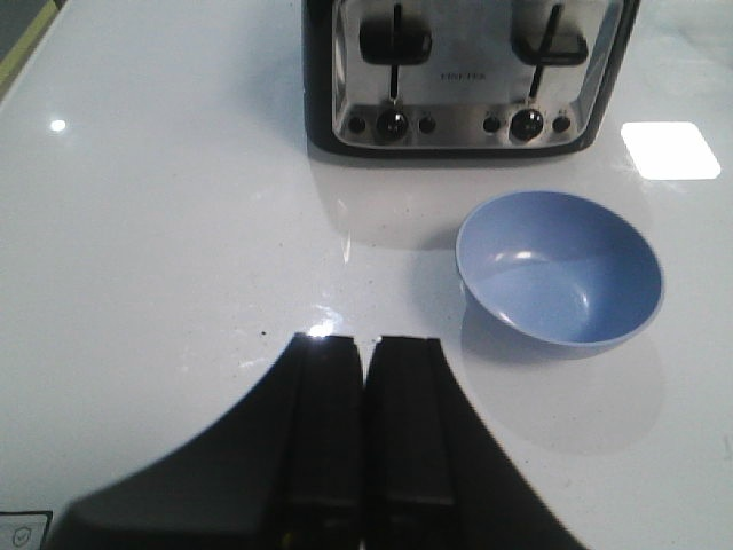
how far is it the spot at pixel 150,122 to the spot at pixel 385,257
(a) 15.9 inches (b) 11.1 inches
b
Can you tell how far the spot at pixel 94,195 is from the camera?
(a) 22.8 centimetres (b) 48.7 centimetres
b
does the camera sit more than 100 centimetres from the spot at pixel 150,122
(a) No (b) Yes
a
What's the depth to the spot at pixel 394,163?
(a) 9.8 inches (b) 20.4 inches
b
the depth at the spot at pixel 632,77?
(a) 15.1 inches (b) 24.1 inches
b
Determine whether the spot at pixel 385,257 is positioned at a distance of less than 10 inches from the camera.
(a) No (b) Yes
a
